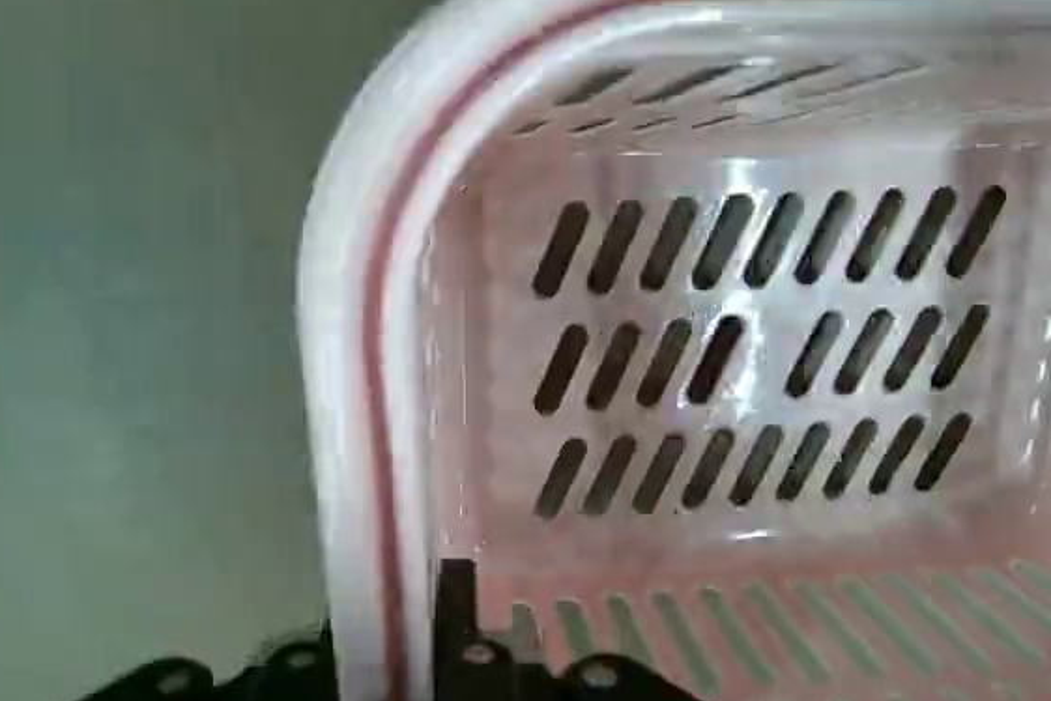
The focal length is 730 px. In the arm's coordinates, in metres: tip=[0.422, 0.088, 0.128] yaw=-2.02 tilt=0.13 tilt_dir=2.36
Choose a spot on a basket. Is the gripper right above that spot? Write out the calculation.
Basket: pixel (674, 292)
Where the gripper would land: (443, 424)
Gap right in the picture ≈ 0.082 m
Gap up in the picture ≈ 0.045 m
Picture right, in the arm's axes = (cos(yaw), sin(yaw)) = (cos(-2.02), sin(-2.02)) = (-0.434, -0.901)
Picture up, in the arm's axes = (-sin(yaw), cos(yaw)) = (0.901, -0.434)
Move = gap right × picture right + gap up × picture up = 0.082 × (-0.434, -0.901) + 0.045 × (0.901, -0.434) = (0.005, -0.093) m
New position = tip + move = (0.422, 0.088) + (0.005, -0.093) = (0.427, -0.005) m
Distance to move = √(0.005² + (-0.093)²) = 0.093 m
Lined up (within 0.02 m)? 0.093 ≥ 0.02, so no
